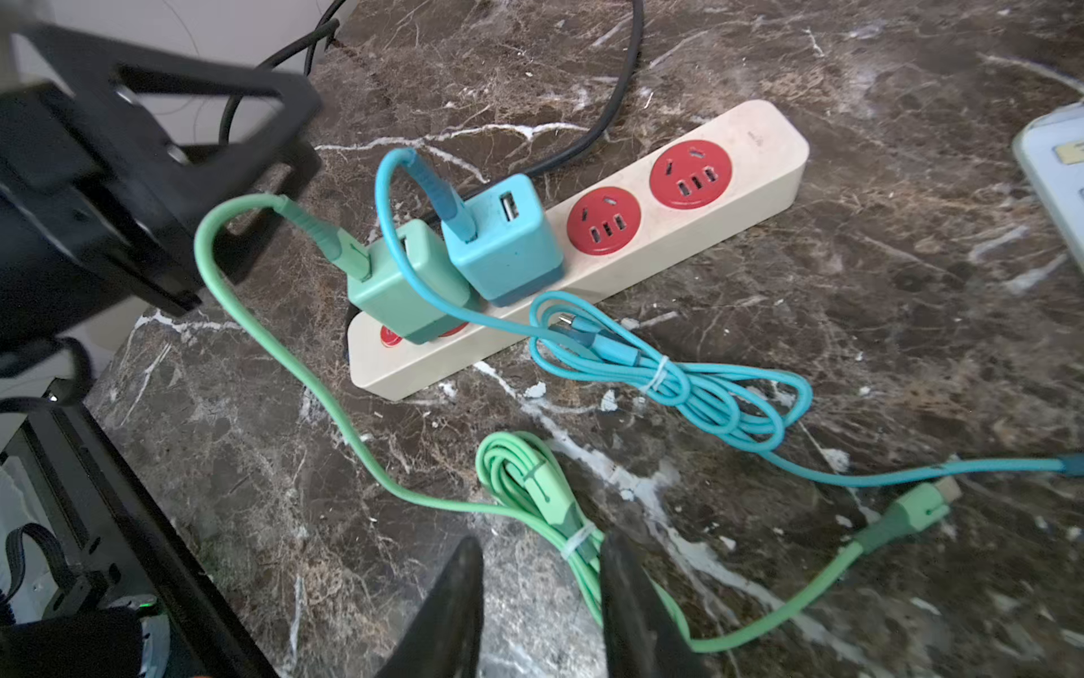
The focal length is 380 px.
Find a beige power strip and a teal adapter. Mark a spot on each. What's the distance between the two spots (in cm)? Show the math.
Beige power strip: pixel (765, 147), depth ≈ 17.4 cm
Teal adapter: pixel (506, 255), depth ≈ 15.3 cm
Difference in the image plane ≈ 12.8 cm
Depth difference = 17.4 − 15.3 = 2.1 cm
Straight-line distance = √(difference in the image plane² + depth difference²) = √(12.8² + 2.1²) = 13.0 cm
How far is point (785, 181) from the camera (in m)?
0.17
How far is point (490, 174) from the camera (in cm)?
26.8
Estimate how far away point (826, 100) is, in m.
0.20
